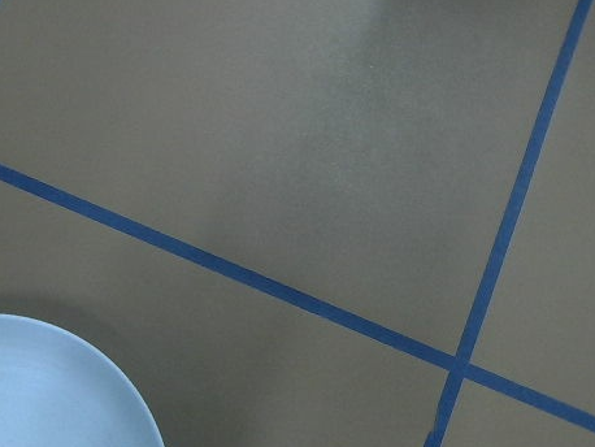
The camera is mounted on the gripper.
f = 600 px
If I'm looking through this camera, how far away is the point at 300,176? Reply in plain English.

Around 16.4 inches.

In this picture, how far from the camera is the point at 216,330? Reply in plain English.

Close to 15.3 inches.

How much is the distance from the point at 161,127 to the point at 216,330? Reply in plain English.

Roughly 5.7 inches.

